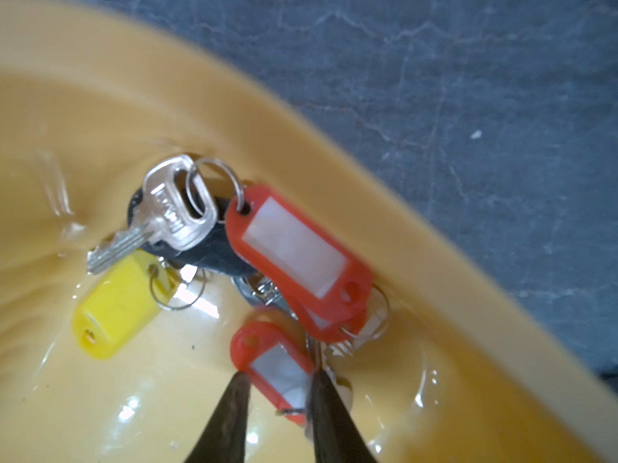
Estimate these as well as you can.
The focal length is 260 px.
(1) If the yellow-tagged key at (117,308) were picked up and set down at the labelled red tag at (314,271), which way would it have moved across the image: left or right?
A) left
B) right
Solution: B
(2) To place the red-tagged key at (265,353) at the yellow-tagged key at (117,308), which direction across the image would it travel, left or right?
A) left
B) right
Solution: A
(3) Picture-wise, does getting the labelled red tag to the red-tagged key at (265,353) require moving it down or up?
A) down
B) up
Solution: A
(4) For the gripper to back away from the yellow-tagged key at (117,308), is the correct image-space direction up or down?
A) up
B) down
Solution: B
